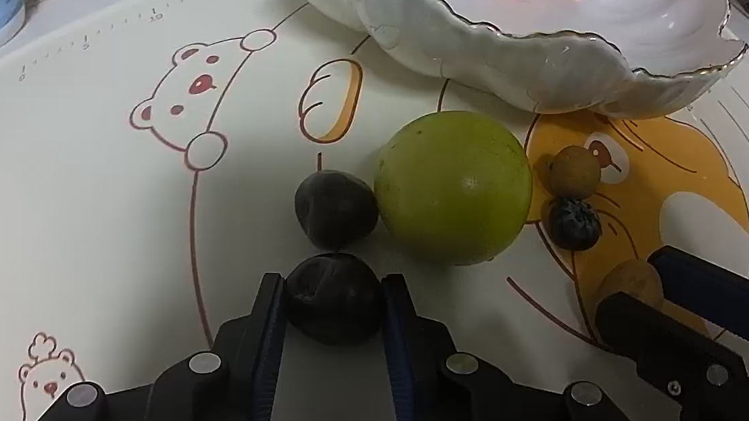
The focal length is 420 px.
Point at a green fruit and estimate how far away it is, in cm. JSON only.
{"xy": [451, 180], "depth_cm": 10.9}
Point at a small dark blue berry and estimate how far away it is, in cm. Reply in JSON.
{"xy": [572, 220], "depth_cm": 13.2}
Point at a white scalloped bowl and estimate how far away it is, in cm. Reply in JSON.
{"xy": [635, 49], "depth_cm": 20.1}
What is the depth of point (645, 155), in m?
0.17
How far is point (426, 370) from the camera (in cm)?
7.9
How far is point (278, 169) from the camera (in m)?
0.16
